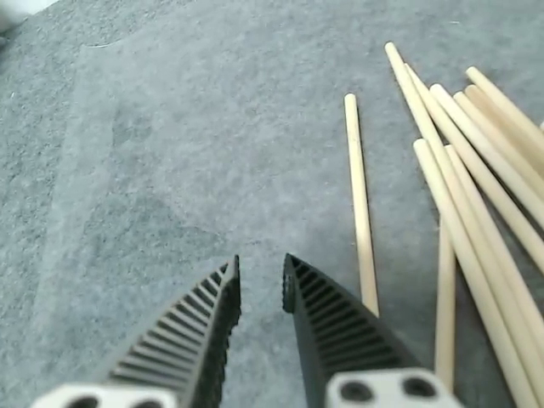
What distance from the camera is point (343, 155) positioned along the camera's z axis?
0.181 meters

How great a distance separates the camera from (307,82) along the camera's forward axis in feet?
0.682

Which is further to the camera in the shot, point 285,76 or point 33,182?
point 33,182

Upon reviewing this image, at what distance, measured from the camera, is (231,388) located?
0.510 ft

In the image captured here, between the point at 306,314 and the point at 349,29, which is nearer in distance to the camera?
the point at 306,314

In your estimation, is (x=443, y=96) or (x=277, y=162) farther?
(x=277, y=162)

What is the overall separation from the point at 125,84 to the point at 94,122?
0.113 feet

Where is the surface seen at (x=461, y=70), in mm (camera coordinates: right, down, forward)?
(87, -61, 176)

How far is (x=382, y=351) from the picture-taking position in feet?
0.283

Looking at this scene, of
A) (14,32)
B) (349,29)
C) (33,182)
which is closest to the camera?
(349,29)

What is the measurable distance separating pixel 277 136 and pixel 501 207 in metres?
0.106

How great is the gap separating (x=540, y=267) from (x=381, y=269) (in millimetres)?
53

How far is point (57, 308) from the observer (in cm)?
20.9

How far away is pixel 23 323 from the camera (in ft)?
0.701

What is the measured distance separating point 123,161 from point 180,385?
0.617 feet

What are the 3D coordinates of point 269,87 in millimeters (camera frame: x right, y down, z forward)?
(-1, -67, 217)

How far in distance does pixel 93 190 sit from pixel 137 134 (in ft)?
0.144

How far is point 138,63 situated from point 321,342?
253 mm

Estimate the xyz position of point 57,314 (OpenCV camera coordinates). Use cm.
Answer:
(-11.4, 5.9, 20.7)

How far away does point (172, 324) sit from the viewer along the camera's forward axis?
0.096m

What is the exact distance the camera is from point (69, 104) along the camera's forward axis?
0.289 metres

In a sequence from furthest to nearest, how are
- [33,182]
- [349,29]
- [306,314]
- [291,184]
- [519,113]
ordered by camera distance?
1. [33,182]
2. [349,29]
3. [291,184]
4. [519,113]
5. [306,314]

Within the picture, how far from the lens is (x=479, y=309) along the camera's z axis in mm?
131
